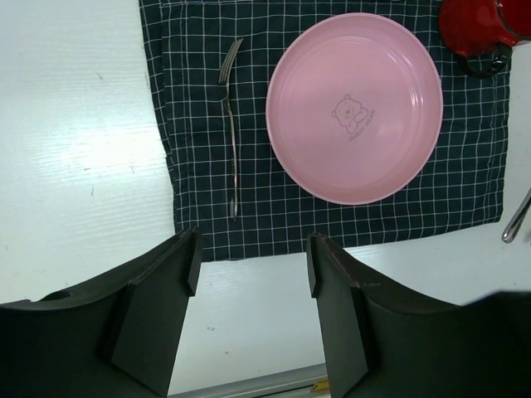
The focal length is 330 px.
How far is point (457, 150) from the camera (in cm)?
39.6
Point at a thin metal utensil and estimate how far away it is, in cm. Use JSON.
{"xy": [227, 64], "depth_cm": 33.4}
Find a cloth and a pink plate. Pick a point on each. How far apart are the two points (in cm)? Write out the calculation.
Cloth: at (456, 194), depth ~ 40.5 cm
Pink plate: at (354, 105), depth ~ 36.7 cm
Difference in the image plane ~ 17.1 cm
Depth difference = 40.5 - 36.7 = 3.8 cm
Total distance = sqrt(difference in the image plane**2 + depth difference**2) = sqrt(17.1**2 + 3.8**2) = 17.5 cm
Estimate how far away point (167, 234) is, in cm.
37.0
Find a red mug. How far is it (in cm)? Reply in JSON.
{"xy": [476, 26], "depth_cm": 32.0}
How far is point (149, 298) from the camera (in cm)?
9.4
